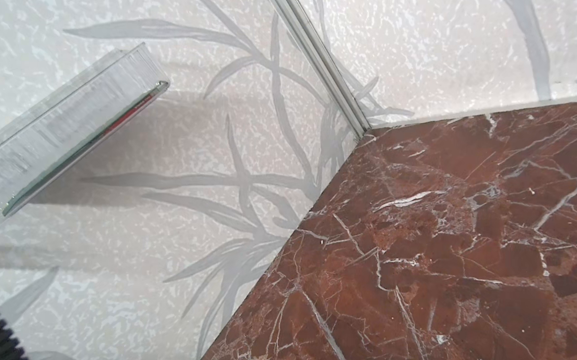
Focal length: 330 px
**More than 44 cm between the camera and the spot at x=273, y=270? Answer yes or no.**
Yes.

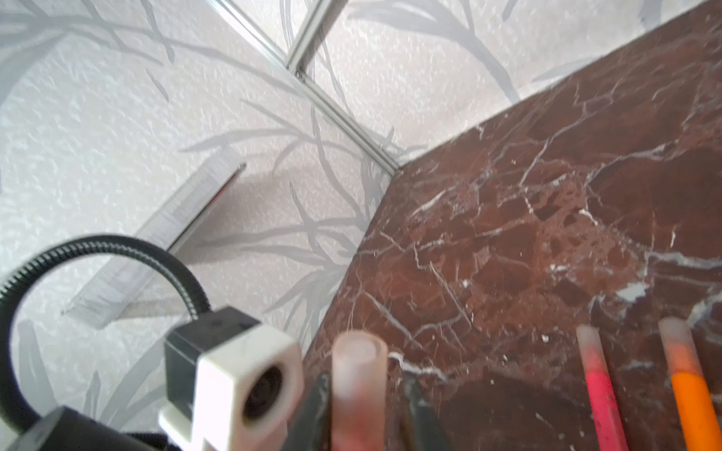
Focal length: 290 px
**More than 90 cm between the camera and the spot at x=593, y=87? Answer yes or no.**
No.

